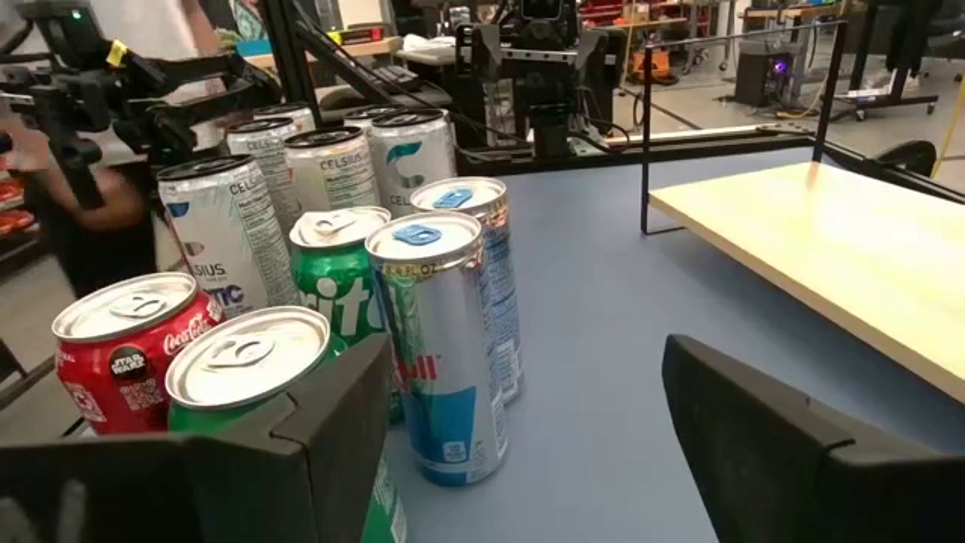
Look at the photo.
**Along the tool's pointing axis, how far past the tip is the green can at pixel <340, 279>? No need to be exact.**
5 in.

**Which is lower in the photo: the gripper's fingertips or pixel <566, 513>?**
Pixel <566, 513>.

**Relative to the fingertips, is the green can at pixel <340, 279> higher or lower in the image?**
Higher.

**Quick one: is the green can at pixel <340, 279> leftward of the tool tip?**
Yes.

